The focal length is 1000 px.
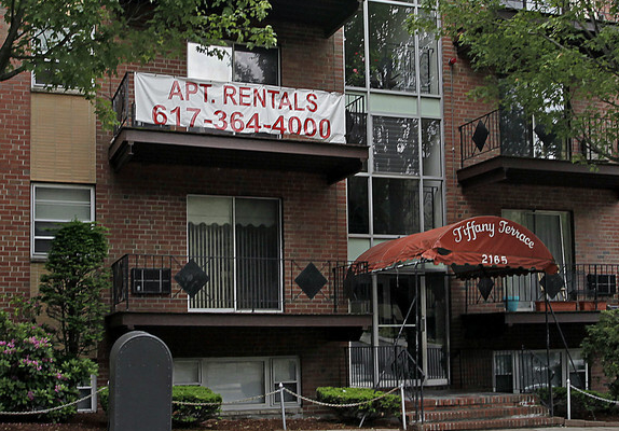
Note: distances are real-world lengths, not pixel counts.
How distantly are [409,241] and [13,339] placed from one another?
6.63 meters

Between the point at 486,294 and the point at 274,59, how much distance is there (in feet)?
20.7

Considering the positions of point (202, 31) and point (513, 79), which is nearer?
point (202, 31)

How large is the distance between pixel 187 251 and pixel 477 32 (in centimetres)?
662

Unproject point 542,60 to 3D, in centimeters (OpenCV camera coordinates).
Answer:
(380, -251, 1602)

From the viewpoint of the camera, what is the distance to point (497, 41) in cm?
1688

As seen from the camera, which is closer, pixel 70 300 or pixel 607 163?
pixel 70 300

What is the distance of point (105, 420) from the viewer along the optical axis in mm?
16484

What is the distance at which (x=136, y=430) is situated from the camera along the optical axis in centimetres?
1172

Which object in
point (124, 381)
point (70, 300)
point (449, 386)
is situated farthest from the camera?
point (449, 386)

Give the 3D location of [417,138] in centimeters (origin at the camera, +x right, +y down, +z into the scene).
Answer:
(226, -161, 2072)

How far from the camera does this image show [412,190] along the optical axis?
20706 millimetres

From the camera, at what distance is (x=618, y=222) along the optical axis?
2245cm

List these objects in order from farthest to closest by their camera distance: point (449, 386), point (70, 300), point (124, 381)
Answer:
1. point (449, 386)
2. point (70, 300)
3. point (124, 381)

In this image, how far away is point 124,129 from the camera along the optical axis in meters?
16.8

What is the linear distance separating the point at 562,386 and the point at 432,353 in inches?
109

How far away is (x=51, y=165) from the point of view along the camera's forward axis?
700 inches

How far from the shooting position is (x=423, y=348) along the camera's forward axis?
792 inches

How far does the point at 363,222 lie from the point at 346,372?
118 inches

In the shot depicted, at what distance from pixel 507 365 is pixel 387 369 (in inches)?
116

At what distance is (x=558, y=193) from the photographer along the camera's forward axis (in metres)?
21.9

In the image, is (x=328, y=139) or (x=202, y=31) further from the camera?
(x=328, y=139)

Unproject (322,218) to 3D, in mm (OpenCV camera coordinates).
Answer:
(267, 42, 19601)
